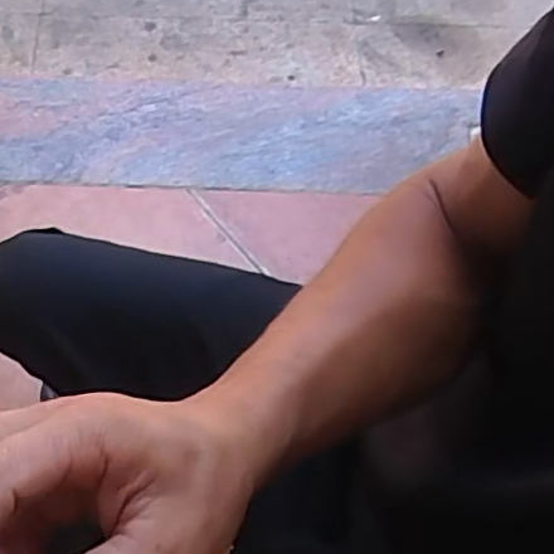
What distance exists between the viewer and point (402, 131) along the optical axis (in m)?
1.174

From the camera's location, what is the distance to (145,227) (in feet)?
3.408

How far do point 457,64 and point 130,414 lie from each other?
120.2 cm

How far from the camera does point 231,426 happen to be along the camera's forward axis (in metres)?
0.296

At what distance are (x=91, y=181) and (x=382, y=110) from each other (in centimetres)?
46.1

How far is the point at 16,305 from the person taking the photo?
549 mm

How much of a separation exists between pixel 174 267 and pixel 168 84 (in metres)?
0.634

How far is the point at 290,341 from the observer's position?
0.350 m

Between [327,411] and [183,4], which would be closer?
[327,411]

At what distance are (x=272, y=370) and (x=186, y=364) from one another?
0.253 meters

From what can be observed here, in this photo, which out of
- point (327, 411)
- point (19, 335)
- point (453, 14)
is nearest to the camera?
point (327, 411)

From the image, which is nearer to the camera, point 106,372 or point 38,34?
point 106,372

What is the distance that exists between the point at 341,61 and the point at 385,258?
1004 mm

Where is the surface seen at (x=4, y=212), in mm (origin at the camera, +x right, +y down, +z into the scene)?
(-390, -92, 1018)

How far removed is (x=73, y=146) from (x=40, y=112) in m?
0.082

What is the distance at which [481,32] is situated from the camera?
1386 mm

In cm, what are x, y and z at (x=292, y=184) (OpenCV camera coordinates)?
(1.8, -13.5, 110.2)

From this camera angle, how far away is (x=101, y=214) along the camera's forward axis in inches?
40.67

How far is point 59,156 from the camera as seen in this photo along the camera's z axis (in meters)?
1.064

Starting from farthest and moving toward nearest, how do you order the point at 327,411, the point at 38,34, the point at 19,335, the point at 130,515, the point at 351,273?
the point at 38,34, the point at 19,335, the point at 351,273, the point at 327,411, the point at 130,515

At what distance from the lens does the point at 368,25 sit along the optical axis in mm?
1373

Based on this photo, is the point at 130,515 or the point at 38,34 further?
the point at 38,34

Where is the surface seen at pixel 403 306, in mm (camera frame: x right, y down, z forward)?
(57, 13, 378)
